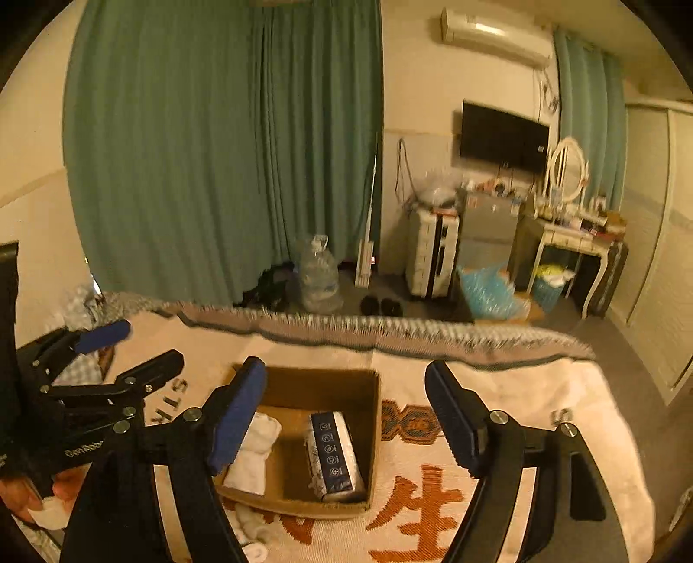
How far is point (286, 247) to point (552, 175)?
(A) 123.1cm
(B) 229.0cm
B
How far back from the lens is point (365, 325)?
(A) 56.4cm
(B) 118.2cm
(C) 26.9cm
A
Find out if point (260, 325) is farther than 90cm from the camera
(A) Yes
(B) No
B
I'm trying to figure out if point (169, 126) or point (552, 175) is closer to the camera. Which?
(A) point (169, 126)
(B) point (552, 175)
A
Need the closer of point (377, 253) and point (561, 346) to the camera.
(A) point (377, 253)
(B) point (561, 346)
B
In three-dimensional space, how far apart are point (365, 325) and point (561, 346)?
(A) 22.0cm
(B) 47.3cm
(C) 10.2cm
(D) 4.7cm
B
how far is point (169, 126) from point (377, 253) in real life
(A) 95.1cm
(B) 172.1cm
B
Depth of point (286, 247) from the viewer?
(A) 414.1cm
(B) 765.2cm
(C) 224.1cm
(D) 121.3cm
C
